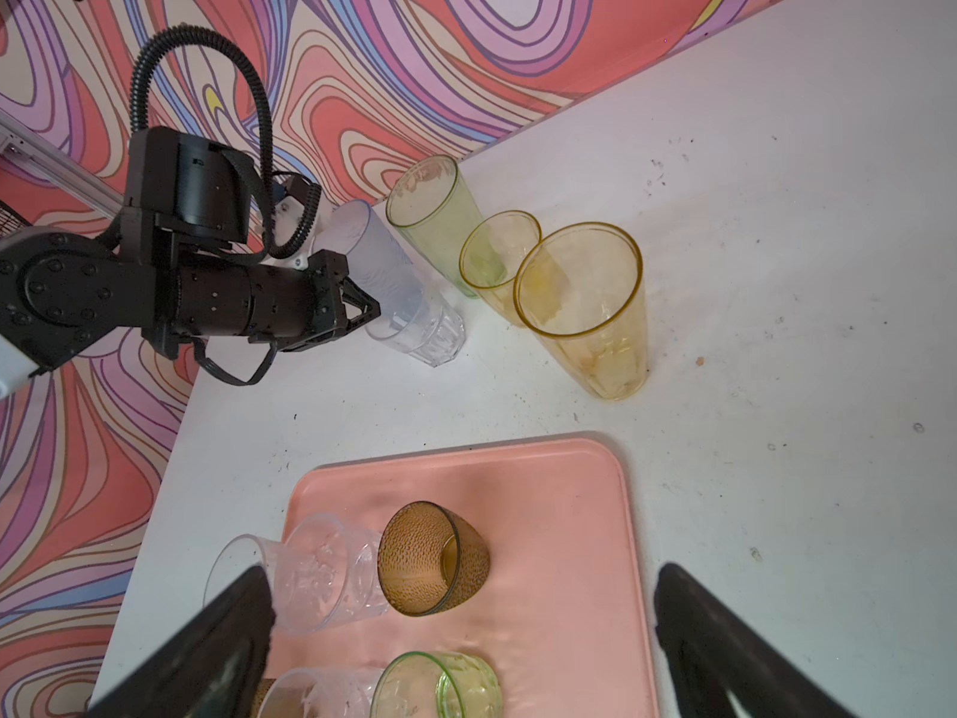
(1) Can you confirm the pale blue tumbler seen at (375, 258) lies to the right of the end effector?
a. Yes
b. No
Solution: b. No
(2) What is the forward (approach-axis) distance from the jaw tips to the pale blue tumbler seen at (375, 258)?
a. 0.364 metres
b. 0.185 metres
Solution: a. 0.364 metres
